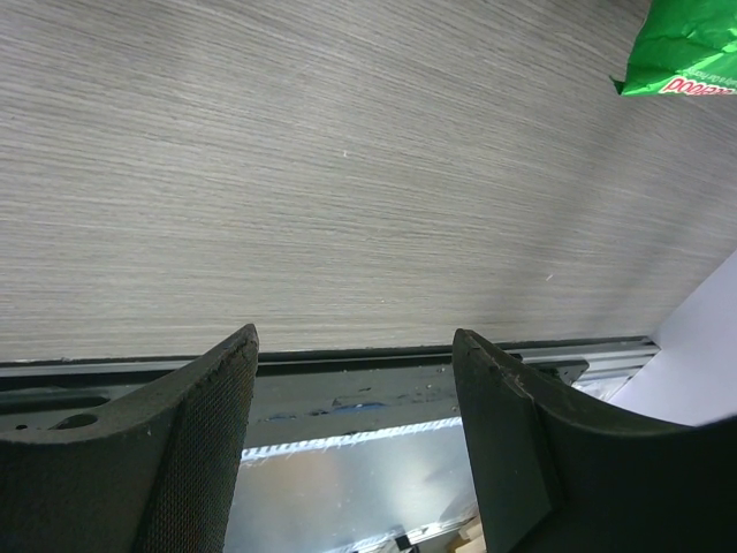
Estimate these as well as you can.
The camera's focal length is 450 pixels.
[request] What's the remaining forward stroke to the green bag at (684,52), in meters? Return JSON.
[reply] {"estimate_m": 0.130}
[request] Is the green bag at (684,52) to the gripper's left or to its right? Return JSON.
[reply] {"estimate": "right"}
